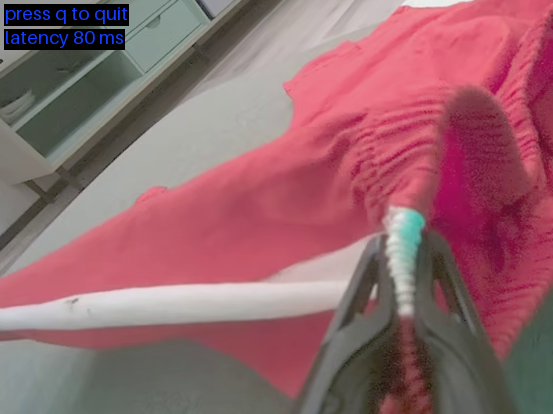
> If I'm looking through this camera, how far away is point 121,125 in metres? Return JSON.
{"answer_m": 2.30}
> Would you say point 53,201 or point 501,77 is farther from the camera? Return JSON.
{"answer": "point 53,201"}
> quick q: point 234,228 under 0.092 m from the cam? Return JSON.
{"answer": false}
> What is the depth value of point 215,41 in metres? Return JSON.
{"answer_m": 2.85}
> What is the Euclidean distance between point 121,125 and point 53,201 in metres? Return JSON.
{"answer_m": 0.40}
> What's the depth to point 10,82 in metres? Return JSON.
{"answer_m": 2.06}
